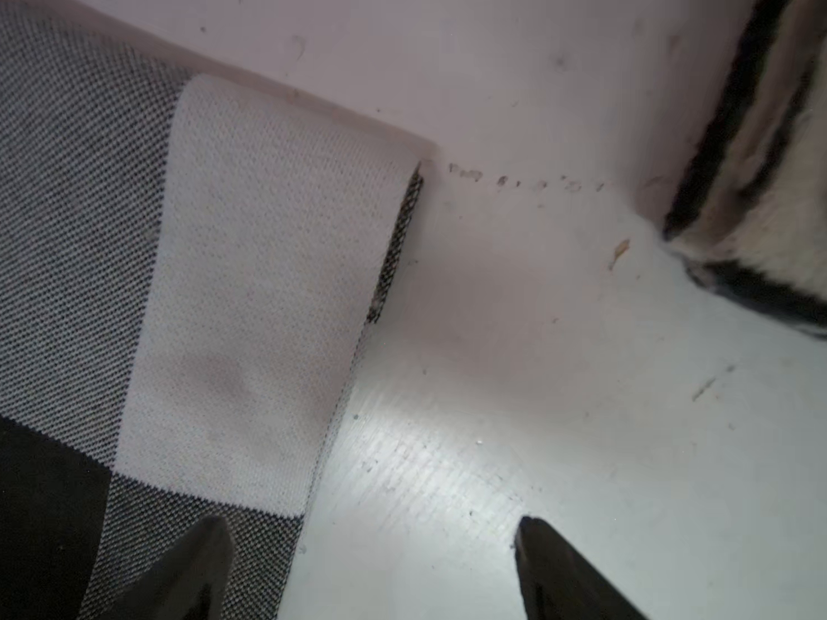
1. Could you work out how far sideways the hand must move to line up with the grey checked scarf at (64,290)?
A) right 10.2 centimetres
B) left 10.2 centimetres
B)
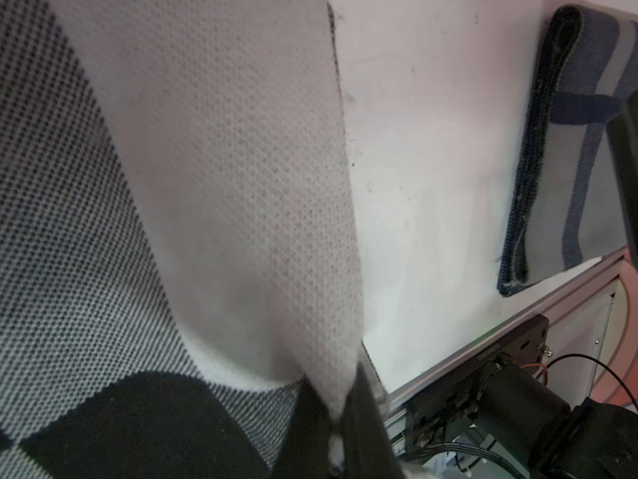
2. Could you work out how far sideways the hand must move to line up with the blue-grey scarf at (590,152)?
A) right 22.1 centimetres
B) left 22.1 centimetres
A)
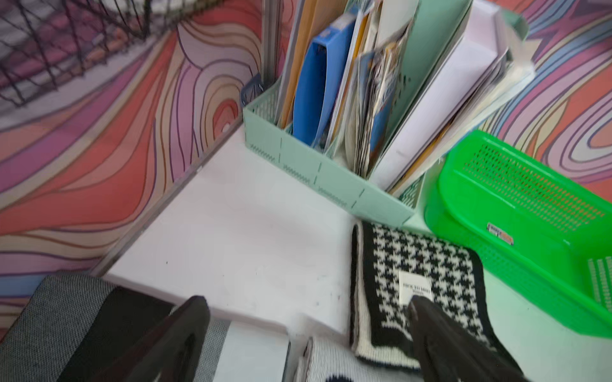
3. Could you work out how far sideways the hand must move to line up with the bright green basket at (497,264)?
A) left 32.1 centimetres
B) right 32.1 centimetres
B)
